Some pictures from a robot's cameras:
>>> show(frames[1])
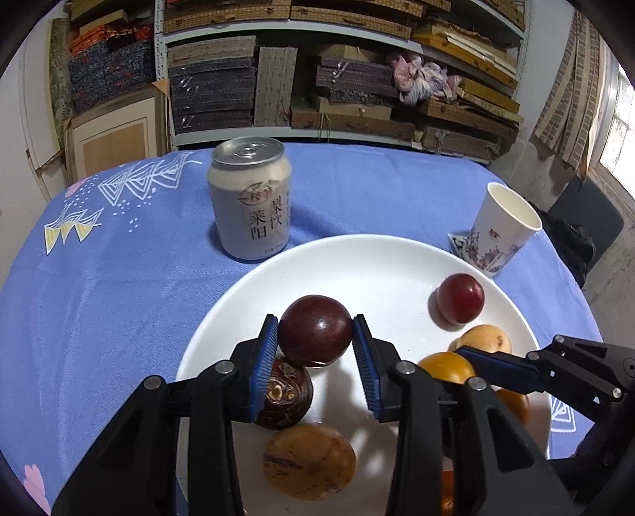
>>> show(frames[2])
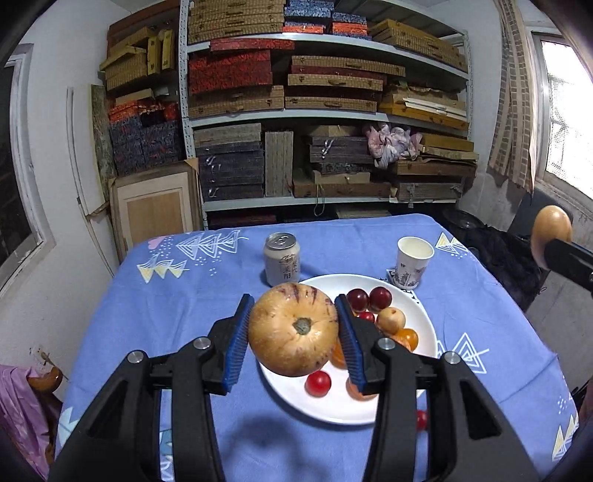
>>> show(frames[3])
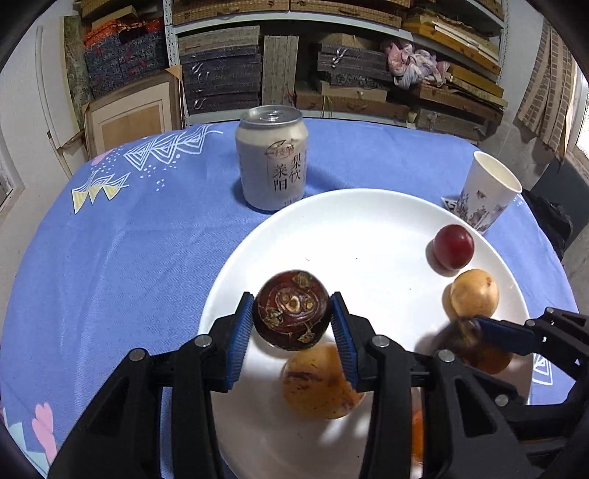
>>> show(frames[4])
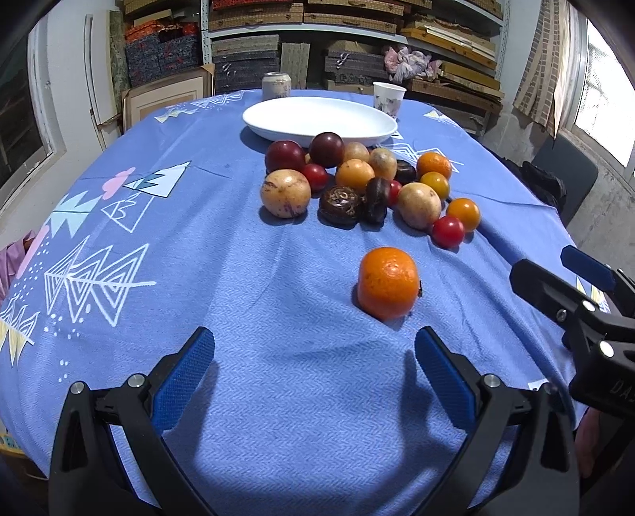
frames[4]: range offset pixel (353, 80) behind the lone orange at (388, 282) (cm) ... 101.0
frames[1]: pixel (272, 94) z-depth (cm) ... 89.7
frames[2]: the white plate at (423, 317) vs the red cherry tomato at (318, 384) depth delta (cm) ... 7.1
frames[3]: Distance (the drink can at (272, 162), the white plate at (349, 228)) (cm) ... 8.3
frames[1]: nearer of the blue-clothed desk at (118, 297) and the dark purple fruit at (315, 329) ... dark purple fruit
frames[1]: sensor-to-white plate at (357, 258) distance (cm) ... 18.0
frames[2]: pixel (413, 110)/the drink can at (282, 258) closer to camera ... drink can at (282, 258)
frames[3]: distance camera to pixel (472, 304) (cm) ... 12.0
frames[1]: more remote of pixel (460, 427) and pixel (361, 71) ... pixel (361, 71)
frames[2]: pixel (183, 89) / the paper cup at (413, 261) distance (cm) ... 132.9
